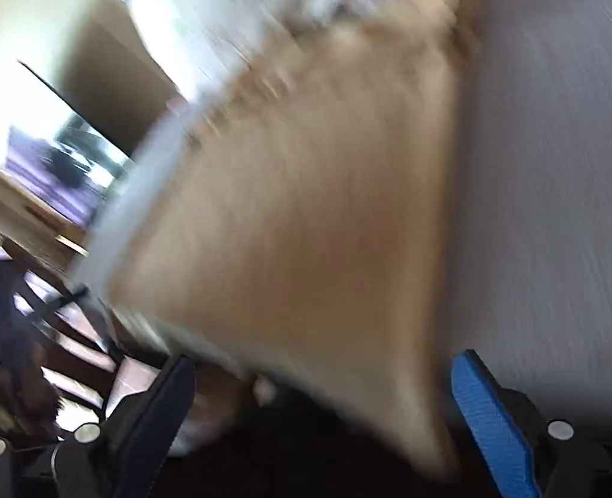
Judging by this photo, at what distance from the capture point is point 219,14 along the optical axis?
19.39 inches

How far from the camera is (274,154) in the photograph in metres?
0.314

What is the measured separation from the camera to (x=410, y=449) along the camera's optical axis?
0.415ft

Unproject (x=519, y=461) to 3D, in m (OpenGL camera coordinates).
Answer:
(0.046, -0.046, -0.060)

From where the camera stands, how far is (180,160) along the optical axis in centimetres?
49.0

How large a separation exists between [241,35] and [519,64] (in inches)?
18.16

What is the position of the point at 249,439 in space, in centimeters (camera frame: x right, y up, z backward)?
(-3.2, -10.3, -18.1)

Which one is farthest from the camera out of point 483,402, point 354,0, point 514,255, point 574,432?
point 354,0

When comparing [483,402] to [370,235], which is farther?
[370,235]

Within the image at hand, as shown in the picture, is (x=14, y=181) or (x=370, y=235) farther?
(x=14, y=181)

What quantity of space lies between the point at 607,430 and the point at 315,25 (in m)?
0.548

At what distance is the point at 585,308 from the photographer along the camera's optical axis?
10.8 centimetres

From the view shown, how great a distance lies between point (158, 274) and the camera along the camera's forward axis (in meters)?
0.350

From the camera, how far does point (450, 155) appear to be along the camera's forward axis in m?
0.188

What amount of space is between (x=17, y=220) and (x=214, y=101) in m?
2.981

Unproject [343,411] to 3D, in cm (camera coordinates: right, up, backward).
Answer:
(1.7, -7.3, -15.5)

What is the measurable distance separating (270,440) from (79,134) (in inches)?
118.31

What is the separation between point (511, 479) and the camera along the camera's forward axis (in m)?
0.062

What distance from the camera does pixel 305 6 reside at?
446 millimetres

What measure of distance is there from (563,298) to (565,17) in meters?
0.215

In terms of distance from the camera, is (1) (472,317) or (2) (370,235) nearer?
(1) (472,317)

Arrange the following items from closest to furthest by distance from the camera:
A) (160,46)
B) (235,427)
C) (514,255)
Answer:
(514,255) → (235,427) → (160,46)

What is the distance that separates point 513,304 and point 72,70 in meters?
1.500
